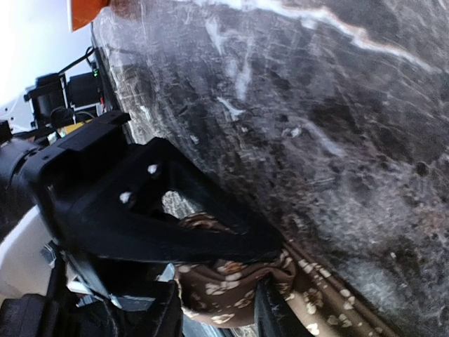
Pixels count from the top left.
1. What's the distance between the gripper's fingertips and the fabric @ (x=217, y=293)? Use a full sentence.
Distance from the claw tips to the fabric @ (x=217, y=293) is estimated at 0.6 cm.
